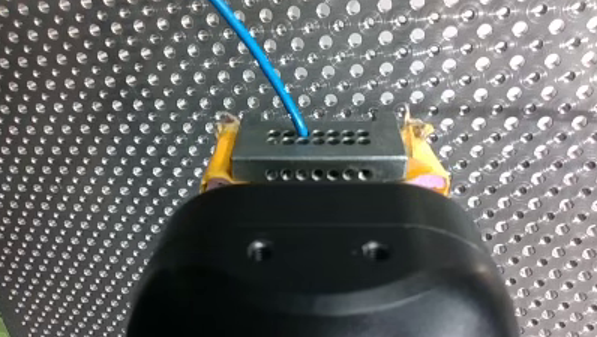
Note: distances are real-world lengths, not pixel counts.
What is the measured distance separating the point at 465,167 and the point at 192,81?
21.3 centimetres

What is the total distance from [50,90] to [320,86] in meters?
0.236

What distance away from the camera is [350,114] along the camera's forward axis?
32.6 centimetres

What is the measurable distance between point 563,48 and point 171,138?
28.9cm

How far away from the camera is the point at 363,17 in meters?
0.293

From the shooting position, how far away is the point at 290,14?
1.002 ft

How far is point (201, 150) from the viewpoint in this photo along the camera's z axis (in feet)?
1.224

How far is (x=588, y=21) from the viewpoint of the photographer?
10.26 inches

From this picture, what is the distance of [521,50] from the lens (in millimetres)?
277

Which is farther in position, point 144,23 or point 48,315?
point 48,315

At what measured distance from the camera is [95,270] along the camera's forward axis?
479 mm

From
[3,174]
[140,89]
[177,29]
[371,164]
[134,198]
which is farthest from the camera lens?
[3,174]

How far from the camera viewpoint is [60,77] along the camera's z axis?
379mm

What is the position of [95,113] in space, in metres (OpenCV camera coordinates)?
(-0.172, -0.047, 0.385)

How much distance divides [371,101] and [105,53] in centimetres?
21.4

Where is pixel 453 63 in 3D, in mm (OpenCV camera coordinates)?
(101, -68, 292)

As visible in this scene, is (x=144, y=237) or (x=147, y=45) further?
(x=144, y=237)

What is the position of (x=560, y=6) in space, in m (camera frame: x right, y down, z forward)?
(0.152, -0.094, 0.261)

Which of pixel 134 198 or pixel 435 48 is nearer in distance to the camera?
pixel 435 48

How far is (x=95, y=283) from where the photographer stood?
0.489 meters

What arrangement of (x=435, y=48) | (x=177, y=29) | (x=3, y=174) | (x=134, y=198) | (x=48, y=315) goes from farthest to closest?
1. (x=48, y=315)
2. (x=3, y=174)
3. (x=134, y=198)
4. (x=177, y=29)
5. (x=435, y=48)

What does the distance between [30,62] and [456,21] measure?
33.6 cm

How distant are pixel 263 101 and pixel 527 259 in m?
0.233
